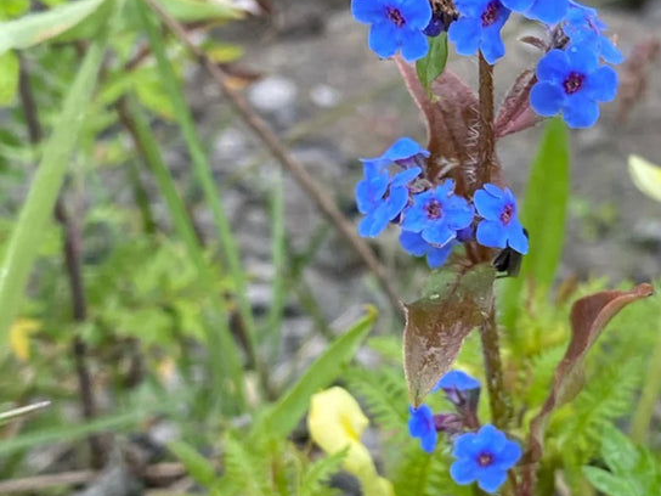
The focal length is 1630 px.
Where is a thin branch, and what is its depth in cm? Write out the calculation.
Position in the image: (69, 266)
Opposite edges: (22, 58), (102, 463)
Size in the image = √((102 − 22)² + (463 − 58)²) = 413 px
Physical size ≈ 10.2 cm
Distance = focal length × physical size / size in the image = 1630 × 10.2 / 413 = 40.3 cm
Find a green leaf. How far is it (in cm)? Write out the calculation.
Position in the image: (547, 206)
Opposite edges: (538, 289), (555, 118)
Size in the image = √((555 − 538)² + (289 − 118)²) = 172 px
Physical size ≈ 4.0 cm
Distance = focal length × physical size / size in the image = 1630 × 4.0 / 172 = 37.9 cm
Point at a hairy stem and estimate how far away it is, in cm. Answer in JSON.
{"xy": [497, 379], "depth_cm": 30.1}
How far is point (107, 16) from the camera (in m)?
0.358
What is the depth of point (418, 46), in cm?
26.9
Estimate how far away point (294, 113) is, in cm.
63.9
